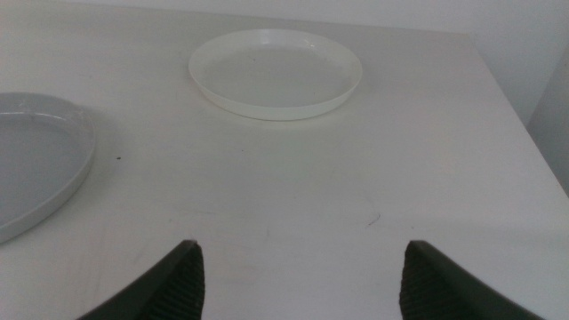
axial distance tip to the white bowl at <276, 74> ... 363mm
wrist-cam vertical offset from the gripper's centerline to the white bowl at <276, 74> ... 3mm up
forward reach from the gripper tips to the grey bowl at <36, 161> ... 208mm
the grey bowl at <36, 161> left-right offset relative to the gripper ... 210mm to the left
